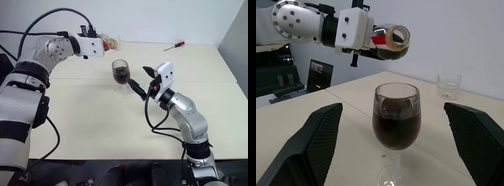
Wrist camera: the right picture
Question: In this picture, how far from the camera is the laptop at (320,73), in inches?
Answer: ~37.3 inches.

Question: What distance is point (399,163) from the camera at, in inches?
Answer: ~10.7 inches.

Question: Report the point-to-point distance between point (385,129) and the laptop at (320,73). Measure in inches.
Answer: ~33.7 inches.

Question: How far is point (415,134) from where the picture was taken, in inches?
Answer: ~8.1 inches.

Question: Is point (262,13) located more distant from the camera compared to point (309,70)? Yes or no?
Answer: No.

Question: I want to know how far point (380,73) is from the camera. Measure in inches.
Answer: ~34.4 inches.

